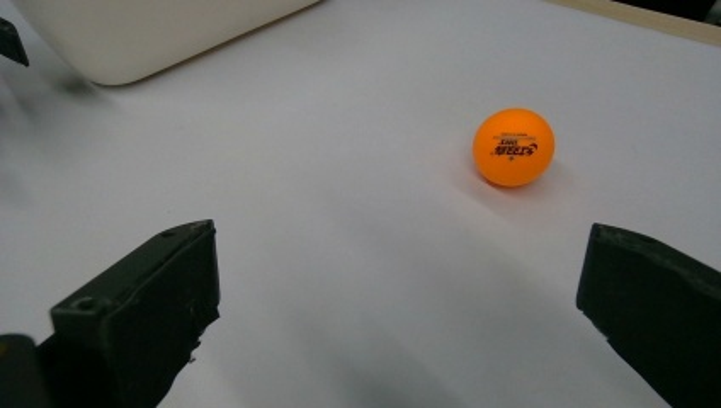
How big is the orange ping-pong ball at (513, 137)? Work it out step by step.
Real size ≈ 3.8 cm
Endpoints: (513, 109), (513, 186)
Apparent size = 186 - 109 = 77 px
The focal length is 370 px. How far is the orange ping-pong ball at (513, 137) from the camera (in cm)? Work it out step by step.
Distance = focal length * real size / apparent size = 370 * 3.8 / 77 = 18.3 cm
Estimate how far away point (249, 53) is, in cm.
30.9
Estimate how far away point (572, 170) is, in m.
0.206
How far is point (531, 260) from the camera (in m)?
0.171
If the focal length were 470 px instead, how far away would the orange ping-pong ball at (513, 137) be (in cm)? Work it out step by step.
Distance = focal length * real size / apparent size = 470 * 3.8 / 77 = 23.2 cm
